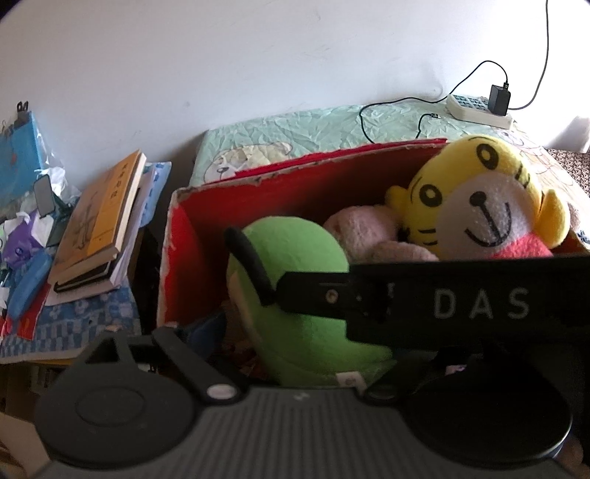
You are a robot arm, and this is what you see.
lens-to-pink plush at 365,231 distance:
7.3 inches.
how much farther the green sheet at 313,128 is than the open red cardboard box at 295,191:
11.2 inches.
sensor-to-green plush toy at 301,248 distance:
5.5 inches.
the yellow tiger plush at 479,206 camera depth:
6.0 inches.
